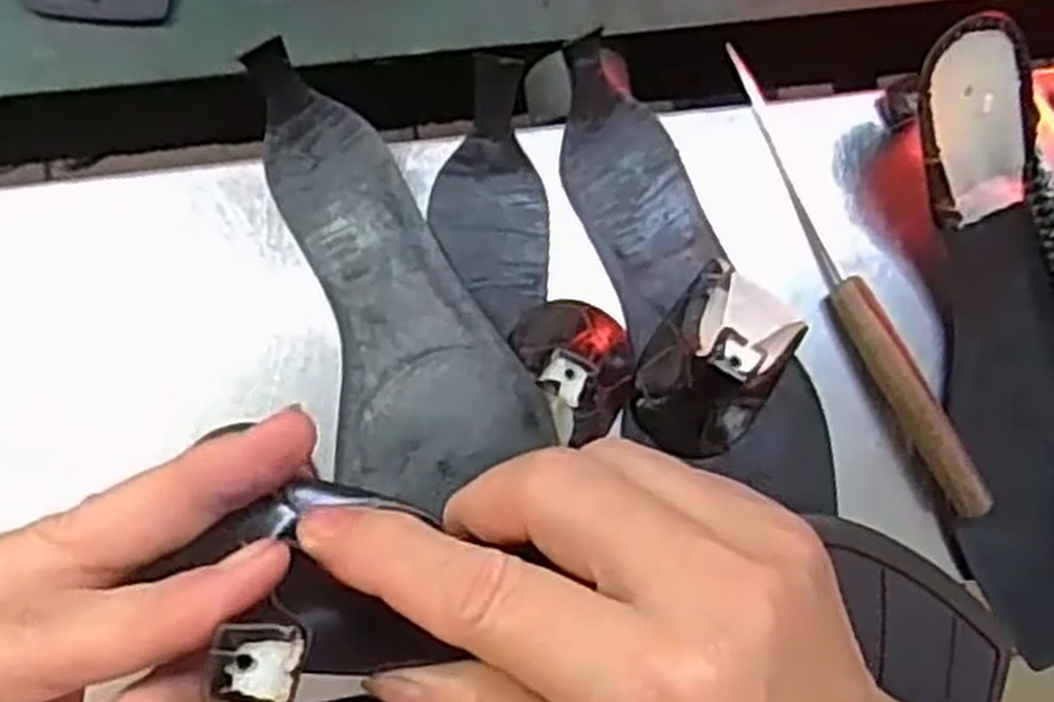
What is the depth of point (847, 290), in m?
0.38
